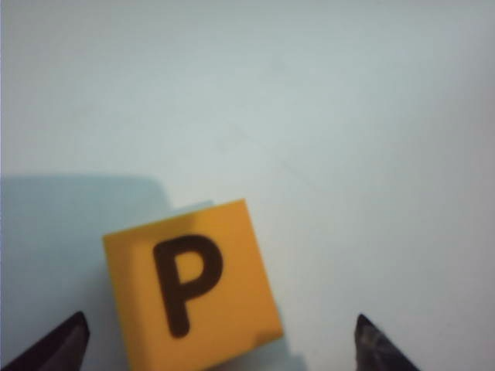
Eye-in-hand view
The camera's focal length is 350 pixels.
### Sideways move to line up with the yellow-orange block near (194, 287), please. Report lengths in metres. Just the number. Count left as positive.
+0.01

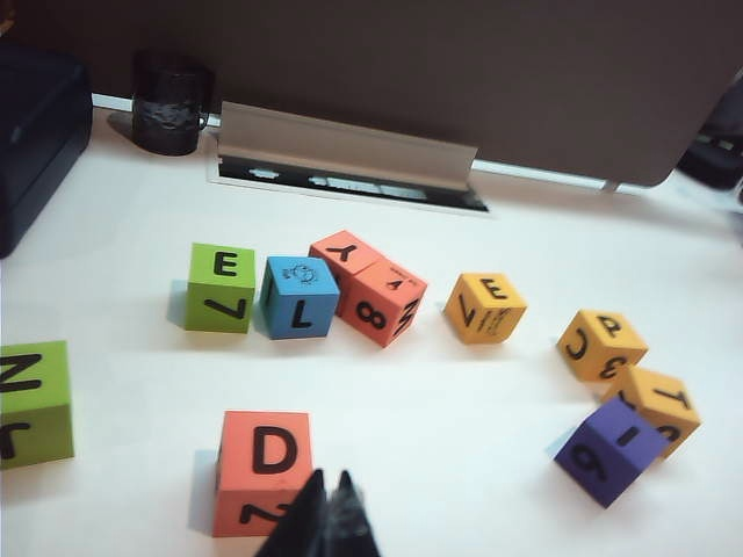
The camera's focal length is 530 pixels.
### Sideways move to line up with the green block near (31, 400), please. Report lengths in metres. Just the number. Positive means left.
+0.18

